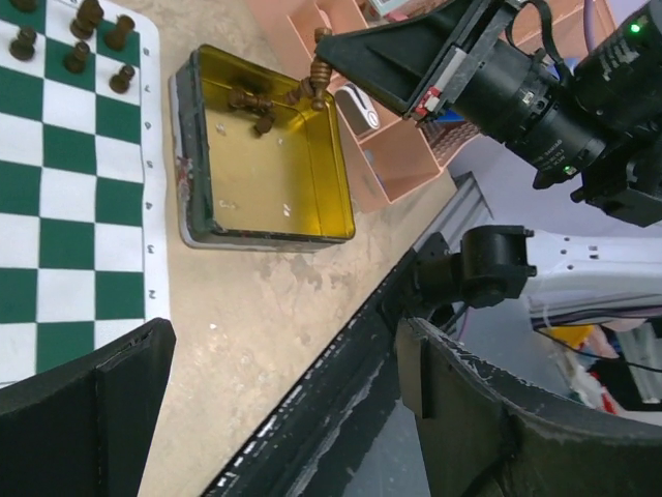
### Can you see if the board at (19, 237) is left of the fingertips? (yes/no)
Yes

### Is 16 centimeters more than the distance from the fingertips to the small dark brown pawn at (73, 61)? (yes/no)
No

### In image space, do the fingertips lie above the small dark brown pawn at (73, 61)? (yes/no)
No

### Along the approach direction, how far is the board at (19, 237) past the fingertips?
Approx. 12.8 centimeters

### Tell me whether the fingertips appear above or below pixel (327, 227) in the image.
Below

